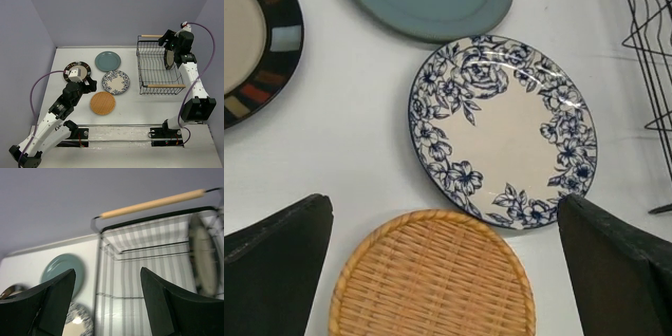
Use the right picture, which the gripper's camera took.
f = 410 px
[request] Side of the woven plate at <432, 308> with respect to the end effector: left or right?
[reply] Left for the woven plate at <432, 308>.
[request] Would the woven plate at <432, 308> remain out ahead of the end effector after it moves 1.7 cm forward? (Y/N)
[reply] Y
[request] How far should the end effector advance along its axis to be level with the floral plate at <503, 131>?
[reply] Close to 21.7 cm.
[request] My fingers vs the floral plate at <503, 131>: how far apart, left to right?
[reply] About 5.2 cm right, I think.
